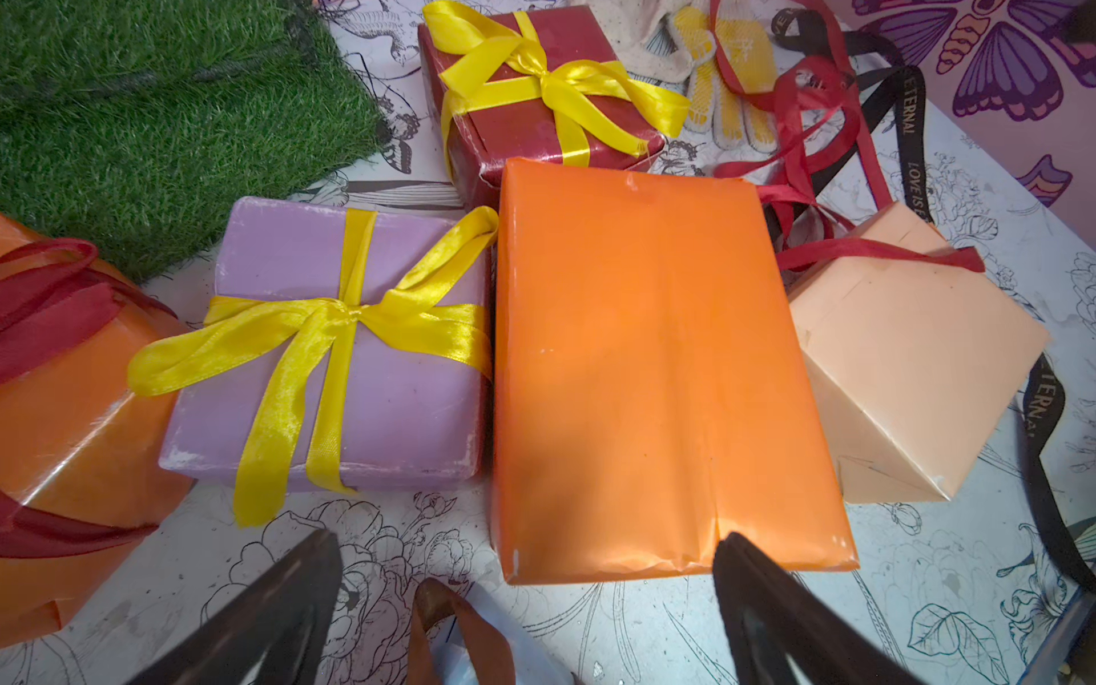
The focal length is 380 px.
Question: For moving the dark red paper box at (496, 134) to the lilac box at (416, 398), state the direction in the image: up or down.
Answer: Down.

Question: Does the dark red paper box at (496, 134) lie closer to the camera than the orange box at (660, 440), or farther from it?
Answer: Farther.

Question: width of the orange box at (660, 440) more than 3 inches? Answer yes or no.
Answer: Yes.

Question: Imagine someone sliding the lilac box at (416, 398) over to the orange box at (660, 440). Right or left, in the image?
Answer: Right.

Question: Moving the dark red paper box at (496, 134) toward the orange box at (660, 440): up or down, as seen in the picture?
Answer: Down.

